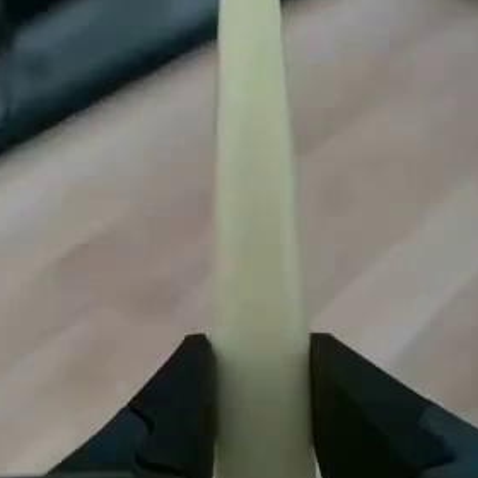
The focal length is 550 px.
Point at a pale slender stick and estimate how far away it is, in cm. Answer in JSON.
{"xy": [260, 326], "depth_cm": 10.1}
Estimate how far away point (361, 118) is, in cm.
41.7
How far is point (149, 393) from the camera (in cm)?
8.0
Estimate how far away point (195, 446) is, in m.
0.071
